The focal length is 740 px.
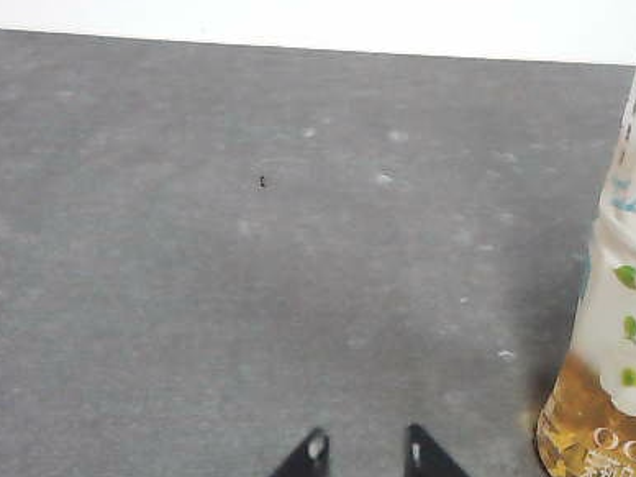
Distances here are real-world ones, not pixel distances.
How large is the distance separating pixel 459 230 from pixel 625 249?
0.220 m

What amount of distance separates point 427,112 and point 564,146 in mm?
112

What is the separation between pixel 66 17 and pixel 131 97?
17.7 centimetres

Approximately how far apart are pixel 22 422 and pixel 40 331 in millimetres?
57

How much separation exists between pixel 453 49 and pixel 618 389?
543 mm

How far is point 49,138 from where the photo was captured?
1.698ft

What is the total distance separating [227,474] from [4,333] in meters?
0.131

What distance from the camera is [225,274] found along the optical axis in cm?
38.1

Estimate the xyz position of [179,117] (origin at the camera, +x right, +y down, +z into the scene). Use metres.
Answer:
(-0.101, -0.089, 0.562)

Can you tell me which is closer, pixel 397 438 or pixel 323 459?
pixel 323 459

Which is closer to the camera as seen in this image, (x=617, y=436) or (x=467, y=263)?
(x=617, y=436)

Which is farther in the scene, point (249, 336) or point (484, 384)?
point (249, 336)

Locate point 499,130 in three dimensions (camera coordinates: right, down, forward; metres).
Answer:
(0.138, -0.083, 0.565)

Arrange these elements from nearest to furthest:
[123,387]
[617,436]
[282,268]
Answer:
[617,436]
[123,387]
[282,268]

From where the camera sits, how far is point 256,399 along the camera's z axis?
30.3 cm

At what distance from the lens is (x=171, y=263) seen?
388 millimetres

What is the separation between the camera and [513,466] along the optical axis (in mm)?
274

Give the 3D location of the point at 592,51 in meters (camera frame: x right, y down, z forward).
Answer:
(0.267, -0.182, 0.719)

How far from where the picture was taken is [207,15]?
2.323ft

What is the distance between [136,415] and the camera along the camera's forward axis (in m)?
0.292

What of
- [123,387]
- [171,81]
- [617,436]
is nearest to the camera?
[617,436]

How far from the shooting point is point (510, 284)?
0.381 meters

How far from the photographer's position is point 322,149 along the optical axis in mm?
522
